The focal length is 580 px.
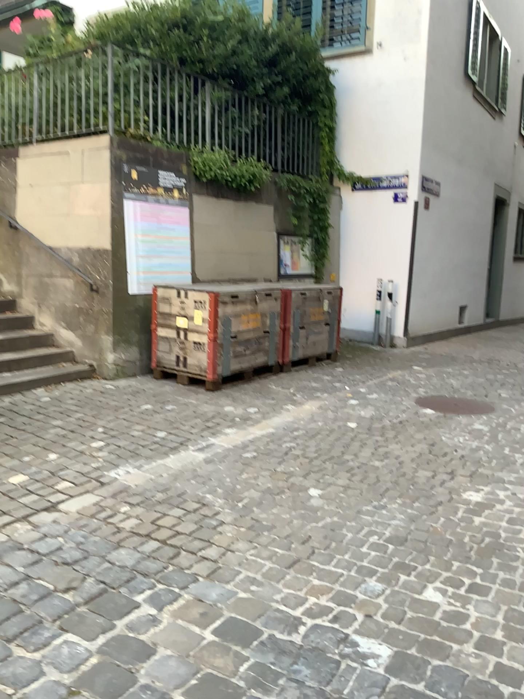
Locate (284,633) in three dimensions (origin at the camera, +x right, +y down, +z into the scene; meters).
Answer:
(0.08, 0.98, 1.95)

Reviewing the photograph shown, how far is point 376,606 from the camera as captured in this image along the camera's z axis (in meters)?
2.08

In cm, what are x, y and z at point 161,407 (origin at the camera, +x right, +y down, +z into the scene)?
(-82, 53, 476)

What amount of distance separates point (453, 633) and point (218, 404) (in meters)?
3.23

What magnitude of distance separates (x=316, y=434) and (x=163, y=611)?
7.38 feet

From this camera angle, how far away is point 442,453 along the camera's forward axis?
12.3 feet

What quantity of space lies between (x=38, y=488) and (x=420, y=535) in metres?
1.98

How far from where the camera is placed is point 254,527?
2.71 m

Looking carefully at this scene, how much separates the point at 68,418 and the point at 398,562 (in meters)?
2.77

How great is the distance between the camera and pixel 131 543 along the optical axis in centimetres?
255

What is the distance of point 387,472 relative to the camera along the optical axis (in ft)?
11.2

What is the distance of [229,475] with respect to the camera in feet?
11.1

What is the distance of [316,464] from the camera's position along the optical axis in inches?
140

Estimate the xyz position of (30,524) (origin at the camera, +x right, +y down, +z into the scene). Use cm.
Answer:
(-109, 86, 273)

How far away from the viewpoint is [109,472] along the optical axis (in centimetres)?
337

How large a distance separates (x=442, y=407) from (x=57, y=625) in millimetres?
3673

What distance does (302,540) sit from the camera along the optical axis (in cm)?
258
